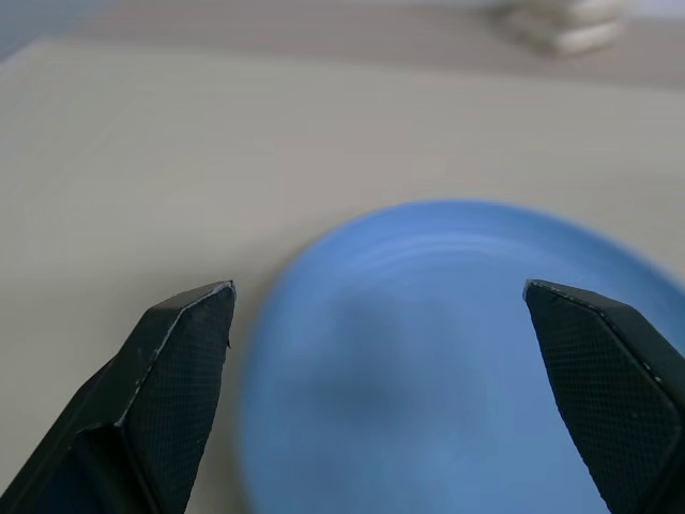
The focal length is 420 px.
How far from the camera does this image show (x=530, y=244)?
0.207 meters

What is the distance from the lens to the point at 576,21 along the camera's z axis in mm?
407

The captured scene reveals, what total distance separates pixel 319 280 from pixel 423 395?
0.061 m

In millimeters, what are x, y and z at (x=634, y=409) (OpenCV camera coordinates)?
(46, 24, 65)

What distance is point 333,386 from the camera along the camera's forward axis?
0.151 metres

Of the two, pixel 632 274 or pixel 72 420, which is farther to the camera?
pixel 632 274

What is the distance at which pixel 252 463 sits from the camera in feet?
0.424

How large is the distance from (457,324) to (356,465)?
0.072 metres

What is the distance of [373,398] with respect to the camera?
0.148 m

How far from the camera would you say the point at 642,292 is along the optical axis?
188 millimetres

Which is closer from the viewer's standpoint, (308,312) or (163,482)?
(163,482)

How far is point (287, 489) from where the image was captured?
0.126 m

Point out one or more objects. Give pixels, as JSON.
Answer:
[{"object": "plate", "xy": [450, 352]}]

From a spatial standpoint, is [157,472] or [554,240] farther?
[554,240]

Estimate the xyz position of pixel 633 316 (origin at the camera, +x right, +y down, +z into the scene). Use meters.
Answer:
(0.051, 0.011, 0.074)

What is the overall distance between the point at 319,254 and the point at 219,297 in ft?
0.296

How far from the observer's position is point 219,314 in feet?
0.308

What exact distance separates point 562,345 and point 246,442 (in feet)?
0.320
